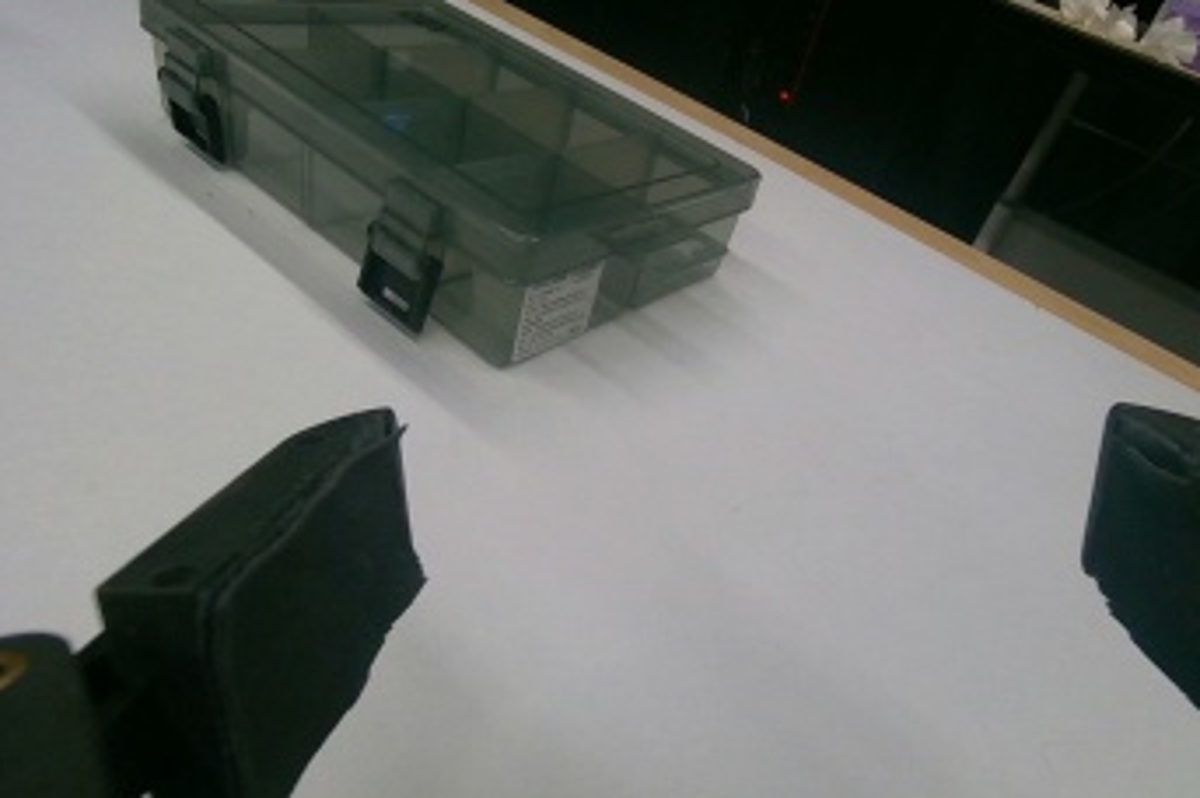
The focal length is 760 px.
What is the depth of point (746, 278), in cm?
33.1
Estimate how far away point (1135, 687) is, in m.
0.207
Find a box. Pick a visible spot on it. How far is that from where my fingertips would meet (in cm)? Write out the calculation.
Where the fingertips would meet: pixel (740, 433), depth ~ 11.2 cm
Box: pixel (358, 75), depth ~ 29.8 cm
Forward = object depth - fingertip depth = 29.8 - 11.2 = 18.6 cm
Right of the fingertips ~ -13.5 cm
Down from the fingertips ~ -13.0 cm
Distance = sqrt(forward**2 + right**2 + down**2) = sqrt(18.6**2 + (-13.5)**2 + (-13.0)**2) = 26.4 cm
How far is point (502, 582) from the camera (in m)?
0.175
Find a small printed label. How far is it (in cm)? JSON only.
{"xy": [554, 299], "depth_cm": 22.9}
